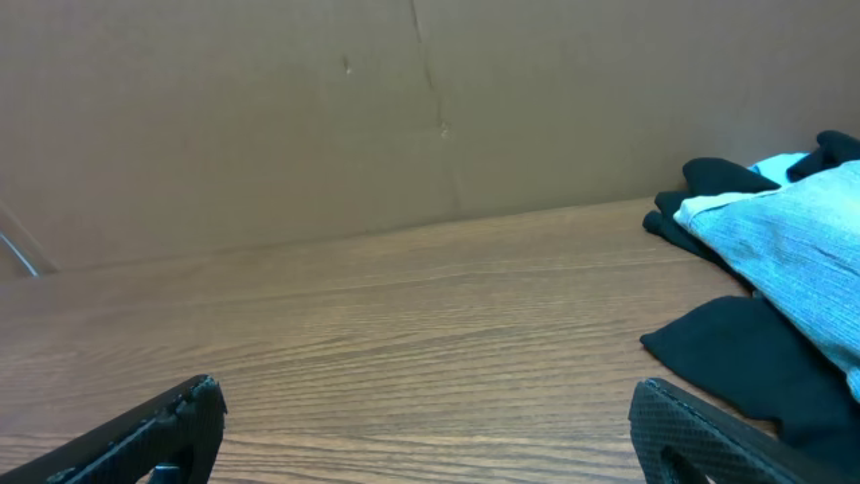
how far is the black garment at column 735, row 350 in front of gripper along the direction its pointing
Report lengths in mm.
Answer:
176 mm
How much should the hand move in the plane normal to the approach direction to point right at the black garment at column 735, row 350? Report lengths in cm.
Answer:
right 21.8 cm, down 12.7 cm
